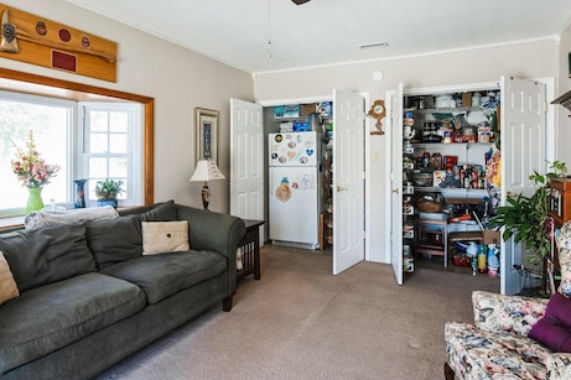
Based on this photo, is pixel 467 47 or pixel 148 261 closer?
pixel 148 261

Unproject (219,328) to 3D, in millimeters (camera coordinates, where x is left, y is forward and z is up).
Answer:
(494, 2829, -1017)

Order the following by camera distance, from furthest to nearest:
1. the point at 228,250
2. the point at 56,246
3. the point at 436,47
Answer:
the point at 436,47 → the point at 228,250 → the point at 56,246

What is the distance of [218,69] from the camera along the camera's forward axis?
4.42 m

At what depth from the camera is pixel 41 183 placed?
2.95m

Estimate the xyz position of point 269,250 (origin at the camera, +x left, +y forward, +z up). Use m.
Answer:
(0.23, 5.15, -0.81)

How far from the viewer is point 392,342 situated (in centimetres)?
271

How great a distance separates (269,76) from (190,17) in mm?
2085

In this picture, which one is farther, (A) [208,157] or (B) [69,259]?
(A) [208,157]

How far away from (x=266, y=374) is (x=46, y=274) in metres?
1.50

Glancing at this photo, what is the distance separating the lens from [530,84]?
370cm

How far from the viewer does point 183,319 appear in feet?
8.77

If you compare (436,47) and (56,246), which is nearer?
(56,246)

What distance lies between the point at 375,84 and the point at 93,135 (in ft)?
10.5

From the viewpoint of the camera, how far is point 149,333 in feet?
7.84

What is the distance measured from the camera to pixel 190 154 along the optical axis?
4007mm

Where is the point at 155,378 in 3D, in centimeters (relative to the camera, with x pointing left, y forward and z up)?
(76, 220, -108)

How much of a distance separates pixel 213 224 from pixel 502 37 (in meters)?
3.36

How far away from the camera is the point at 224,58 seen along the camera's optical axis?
4.40 m

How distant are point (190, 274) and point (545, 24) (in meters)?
3.74

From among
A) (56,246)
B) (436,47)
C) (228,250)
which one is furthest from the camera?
(436,47)

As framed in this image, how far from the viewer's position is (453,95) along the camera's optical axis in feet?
15.0

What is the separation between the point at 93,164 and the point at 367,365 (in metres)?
2.84
